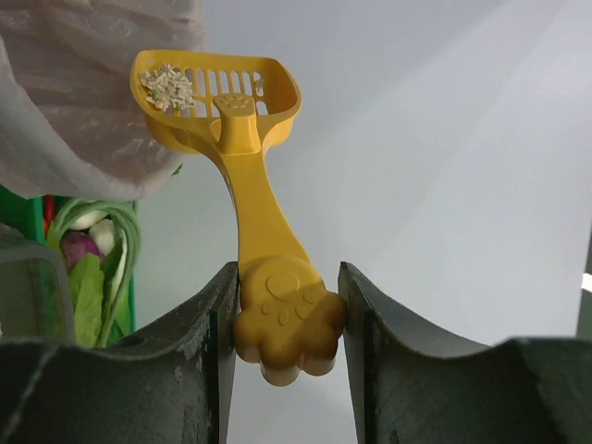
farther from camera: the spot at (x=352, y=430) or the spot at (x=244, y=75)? The spot at (x=352, y=430)
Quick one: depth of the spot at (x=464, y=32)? Approx. 0.614 metres
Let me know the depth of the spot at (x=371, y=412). Approx. 0.089 metres
